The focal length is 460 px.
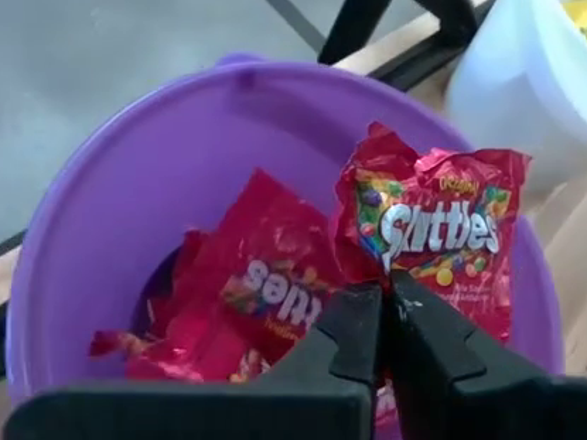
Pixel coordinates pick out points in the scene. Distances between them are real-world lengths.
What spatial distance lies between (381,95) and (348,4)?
0.242 m

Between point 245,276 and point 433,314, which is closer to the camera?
point 433,314

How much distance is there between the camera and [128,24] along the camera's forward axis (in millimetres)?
1324

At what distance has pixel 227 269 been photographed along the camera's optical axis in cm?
17.2

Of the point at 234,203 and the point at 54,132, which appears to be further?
the point at 54,132

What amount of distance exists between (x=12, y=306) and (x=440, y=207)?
0.097 m

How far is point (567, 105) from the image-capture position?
8.41 inches

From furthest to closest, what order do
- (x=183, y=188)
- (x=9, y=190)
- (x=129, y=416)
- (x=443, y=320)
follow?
1. (x=9, y=190)
2. (x=183, y=188)
3. (x=443, y=320)
4. (x=129, y=416)

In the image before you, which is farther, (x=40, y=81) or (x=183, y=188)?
(x=40, y=81)

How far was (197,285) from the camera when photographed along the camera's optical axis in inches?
6.52

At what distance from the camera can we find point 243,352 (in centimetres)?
14.9

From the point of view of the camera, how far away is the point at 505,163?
0.121m

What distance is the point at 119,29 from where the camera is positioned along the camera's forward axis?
1.313m

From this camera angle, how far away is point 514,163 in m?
0.122

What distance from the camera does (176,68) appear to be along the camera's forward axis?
1.307 metres

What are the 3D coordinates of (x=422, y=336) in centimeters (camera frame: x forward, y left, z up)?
(6.9, -2.0, -1.8)

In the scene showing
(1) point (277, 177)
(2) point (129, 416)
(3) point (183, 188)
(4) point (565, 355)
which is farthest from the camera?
(4) point (565, 355)

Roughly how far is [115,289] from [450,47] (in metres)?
0.283

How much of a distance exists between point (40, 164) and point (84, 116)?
161mm

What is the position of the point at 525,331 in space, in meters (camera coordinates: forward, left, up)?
(0.138, -0.073, -0.035)

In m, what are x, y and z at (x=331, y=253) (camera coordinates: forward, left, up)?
(0.181, -0.015, -0.013)

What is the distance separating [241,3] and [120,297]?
59.34 inches

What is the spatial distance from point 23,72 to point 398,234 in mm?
1331
